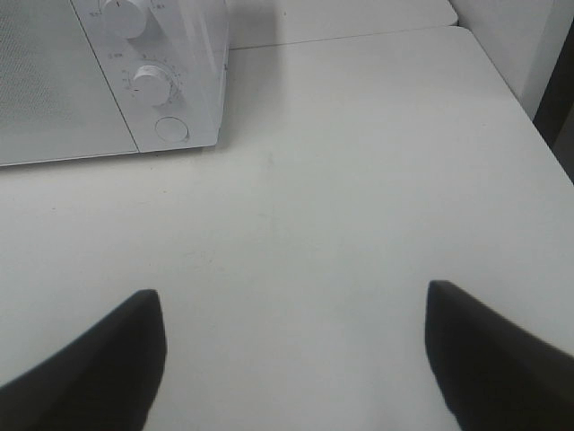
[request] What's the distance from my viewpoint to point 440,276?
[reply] Approximately 40.6 centimetres.
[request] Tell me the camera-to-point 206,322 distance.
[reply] 38.6 centimetres from the camera.
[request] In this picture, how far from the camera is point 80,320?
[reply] I'd say 39.2 centimetres.
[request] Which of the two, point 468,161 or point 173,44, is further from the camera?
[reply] The more distant is point 468,161.
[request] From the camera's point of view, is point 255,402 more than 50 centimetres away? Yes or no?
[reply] no
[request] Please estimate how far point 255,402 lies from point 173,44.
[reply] roughly 32.1 centimetres
